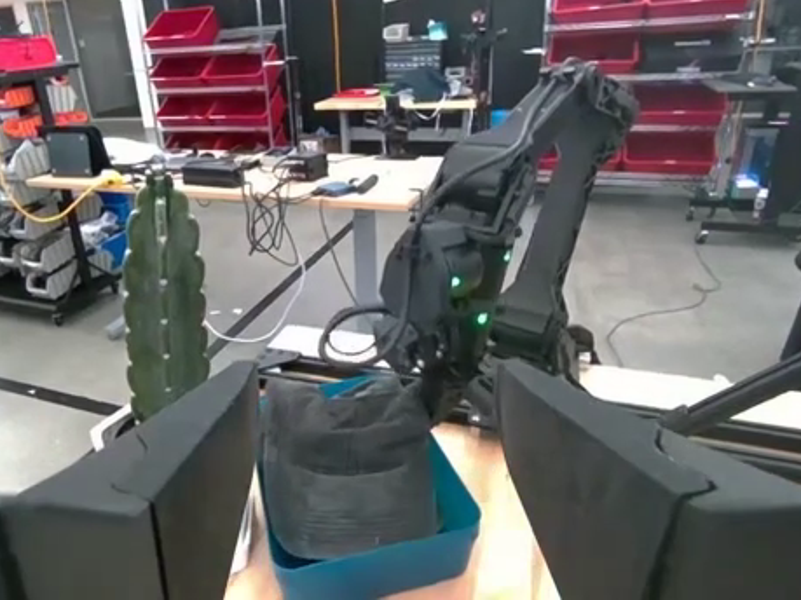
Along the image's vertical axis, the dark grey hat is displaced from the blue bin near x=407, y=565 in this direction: up.
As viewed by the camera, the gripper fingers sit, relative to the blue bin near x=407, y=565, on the left.
